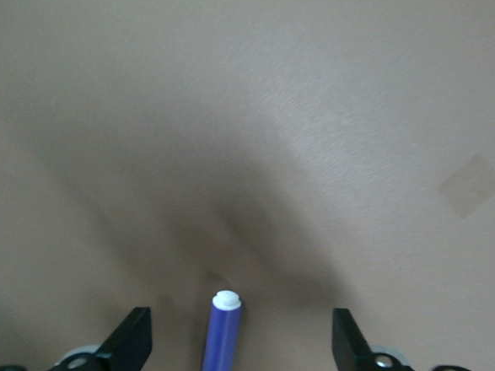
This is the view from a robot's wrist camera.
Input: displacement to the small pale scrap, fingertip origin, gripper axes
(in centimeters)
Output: 12.3 centimetres to the right; 6.7 centimetres up; 1.3 centimetres forward
